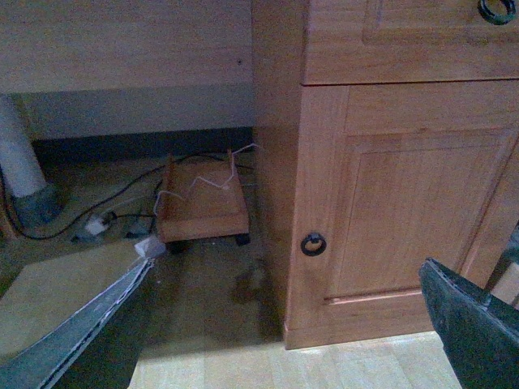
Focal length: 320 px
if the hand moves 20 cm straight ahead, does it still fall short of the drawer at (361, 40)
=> Yep
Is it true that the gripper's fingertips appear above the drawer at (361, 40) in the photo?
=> Nope
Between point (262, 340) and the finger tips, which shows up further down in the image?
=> Point (262, 340)
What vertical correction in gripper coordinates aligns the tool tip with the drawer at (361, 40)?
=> 43 mm up
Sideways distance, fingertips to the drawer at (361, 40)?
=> 102 mm right
